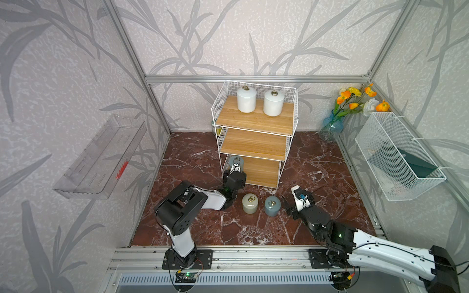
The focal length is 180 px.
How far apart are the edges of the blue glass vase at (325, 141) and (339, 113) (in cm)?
19.9
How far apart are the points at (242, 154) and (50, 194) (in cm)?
63.0
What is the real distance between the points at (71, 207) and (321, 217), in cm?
80.8
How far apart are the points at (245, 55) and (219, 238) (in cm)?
87.8
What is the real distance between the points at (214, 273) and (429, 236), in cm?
83.3
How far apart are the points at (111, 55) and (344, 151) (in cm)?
134.3
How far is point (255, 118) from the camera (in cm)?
70.9
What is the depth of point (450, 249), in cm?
60.5
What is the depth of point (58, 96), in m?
0.54
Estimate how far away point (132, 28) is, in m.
0.80
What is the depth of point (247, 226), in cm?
83.8
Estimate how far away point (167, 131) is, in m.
1.23
